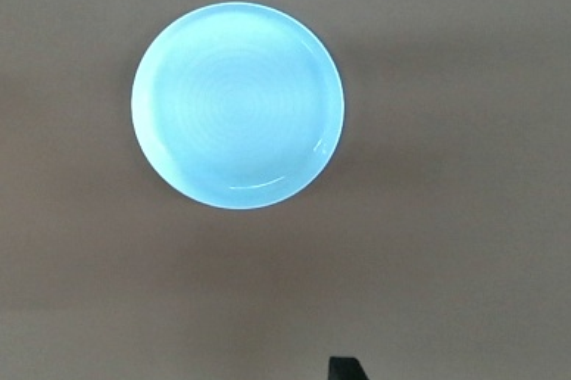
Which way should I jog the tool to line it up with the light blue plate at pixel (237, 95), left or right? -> right
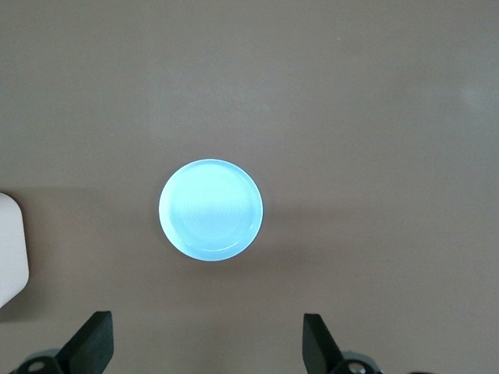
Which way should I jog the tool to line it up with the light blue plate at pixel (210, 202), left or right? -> left
